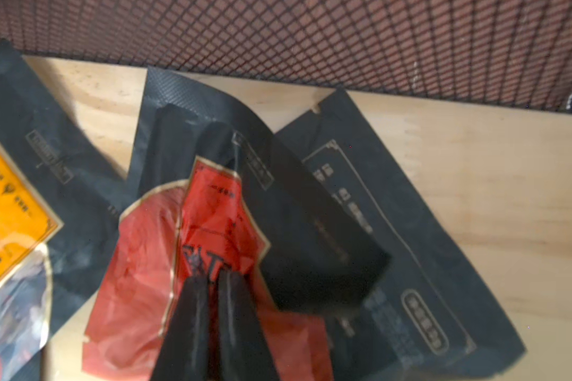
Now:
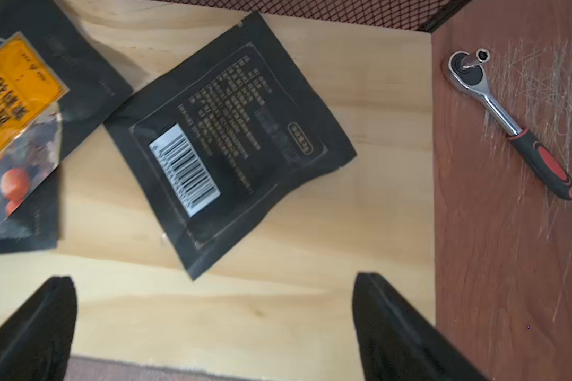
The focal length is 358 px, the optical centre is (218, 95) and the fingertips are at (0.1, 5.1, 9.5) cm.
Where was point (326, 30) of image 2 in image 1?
[448, 118]
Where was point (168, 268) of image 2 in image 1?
out of view
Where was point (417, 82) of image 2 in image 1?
out of view
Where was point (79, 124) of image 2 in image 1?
[79, 276]
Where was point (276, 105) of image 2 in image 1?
[378, 252]
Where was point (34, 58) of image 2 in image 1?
[10, 173]
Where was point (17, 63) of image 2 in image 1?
out of view
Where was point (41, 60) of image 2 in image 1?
[20, 176]
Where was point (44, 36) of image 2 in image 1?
[24, 135]
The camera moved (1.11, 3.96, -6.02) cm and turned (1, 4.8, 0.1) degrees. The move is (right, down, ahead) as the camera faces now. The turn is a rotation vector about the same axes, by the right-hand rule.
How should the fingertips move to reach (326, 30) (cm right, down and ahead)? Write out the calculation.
Same point in image 1: (448, 118)
Lens distortion: small
Corrected for the turn = (448, 118) rotated by (-1, -4.8, -0.1) degrees = (408, 123)
Shift in y = 123 - 30 = 93 px
Pixels from centre = 123 - 95 = 28 px
Depth = (focal length * move down - pixels from centre * move ahead) / shift = (358 * 3.96 - 28 * (-6.02)) / 93 = (1417.68 - (-168.56)) / 93 = 1586.24 / 93 = 17.1 cm
Right of the camera ~ 5.2 cm
Down from the camera ~ -2.9 cm
From the fingertips = (right, down, depth) - fingertips = (5.2, -2.9, 17.1) - (0.1, 5.1, 9.5) = (5.1, -8.0, 7.6) cm
Is that point where the fingertips would close? no
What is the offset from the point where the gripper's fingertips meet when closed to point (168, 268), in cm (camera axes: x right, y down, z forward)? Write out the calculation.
Same point in image 1: out of view, so can't triangulate
Estimated depth ~ 15.3 cm
Right of the camera ~ -2.1 cm
Down from the camera ~ 6.9 cm
From the fingertips = (right, down, depth) - fingertips = (-2.1, 6.9, 15.3) - (0.1, 5.1, 9.5) = (-2.2, 1.8, 5.8) cm
Is that point where the fingertips would close? no
